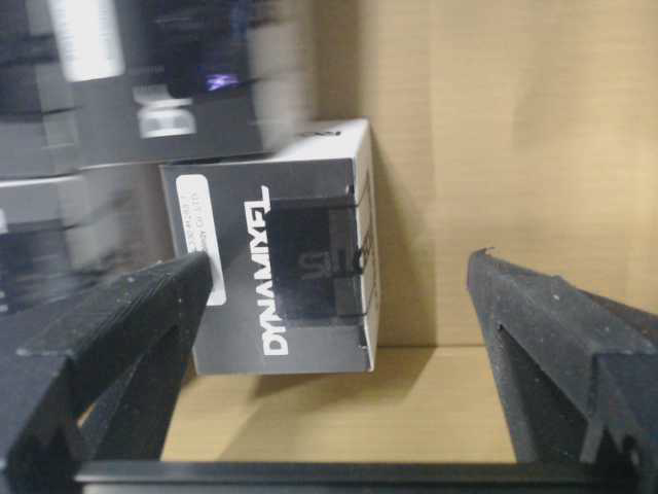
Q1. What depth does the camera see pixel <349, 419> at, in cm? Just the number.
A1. 19.0

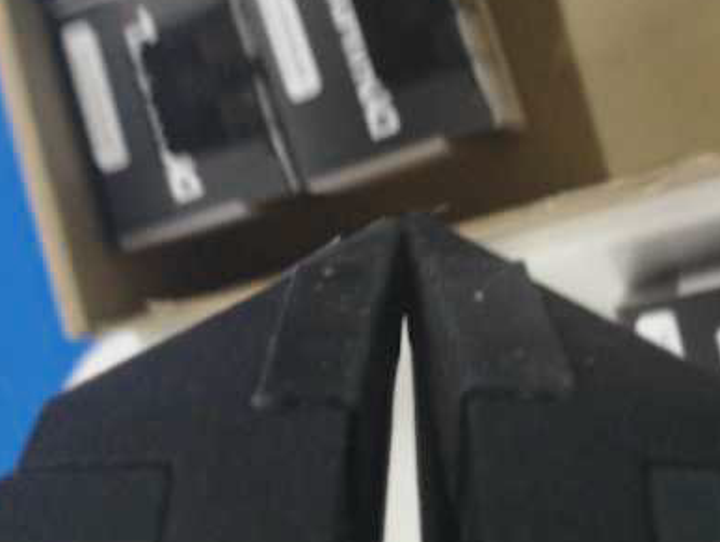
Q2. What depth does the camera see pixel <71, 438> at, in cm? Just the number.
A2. 8.5

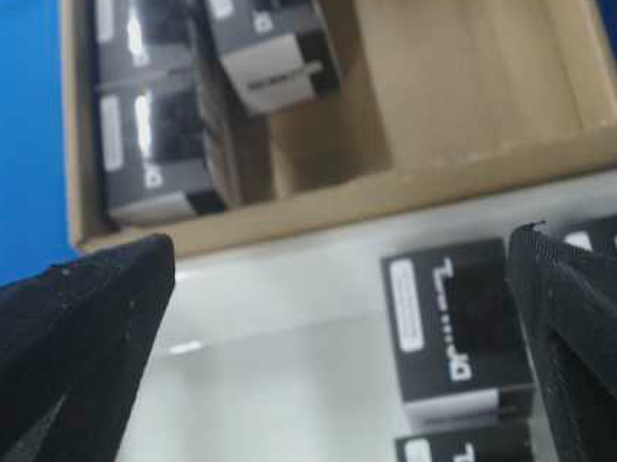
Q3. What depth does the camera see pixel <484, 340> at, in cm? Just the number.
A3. 33.8

